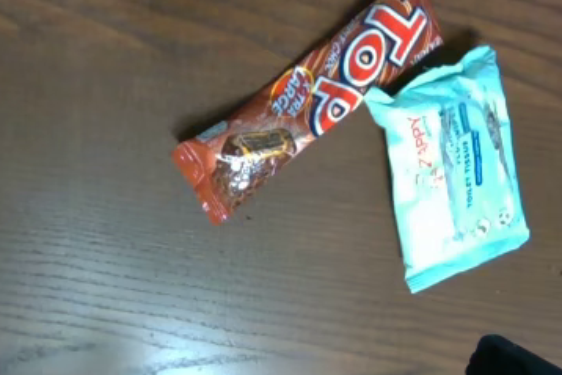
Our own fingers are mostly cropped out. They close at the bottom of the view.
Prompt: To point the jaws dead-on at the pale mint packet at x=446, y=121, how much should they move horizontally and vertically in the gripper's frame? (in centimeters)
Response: right: 12.3 and down: 2.0

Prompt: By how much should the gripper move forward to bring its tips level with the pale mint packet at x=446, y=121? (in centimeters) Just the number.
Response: 19.5

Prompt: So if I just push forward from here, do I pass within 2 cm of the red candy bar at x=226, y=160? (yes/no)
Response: No.

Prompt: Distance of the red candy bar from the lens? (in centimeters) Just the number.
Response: 28.3

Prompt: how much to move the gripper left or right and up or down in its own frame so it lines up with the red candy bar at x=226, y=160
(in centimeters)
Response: right: 0.3 and down: 4.1

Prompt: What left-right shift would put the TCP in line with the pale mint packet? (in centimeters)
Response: right: 12.3

